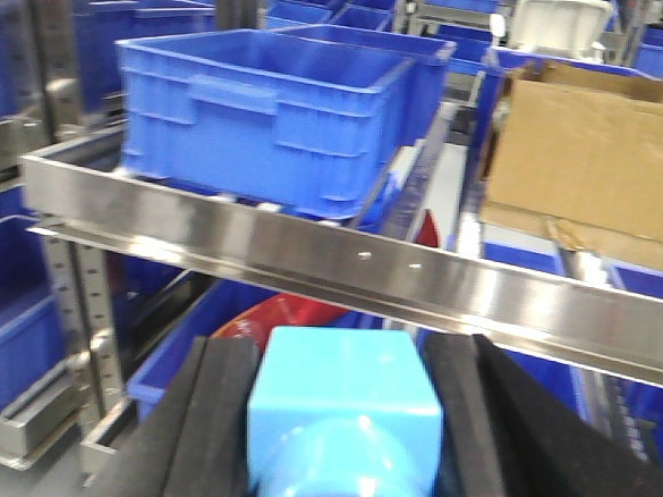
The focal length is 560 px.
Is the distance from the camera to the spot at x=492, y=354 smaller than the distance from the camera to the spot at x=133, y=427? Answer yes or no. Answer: yes
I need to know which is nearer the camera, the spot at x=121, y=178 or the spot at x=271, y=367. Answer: spot at x=271, y=367
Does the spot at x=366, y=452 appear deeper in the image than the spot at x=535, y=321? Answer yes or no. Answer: no
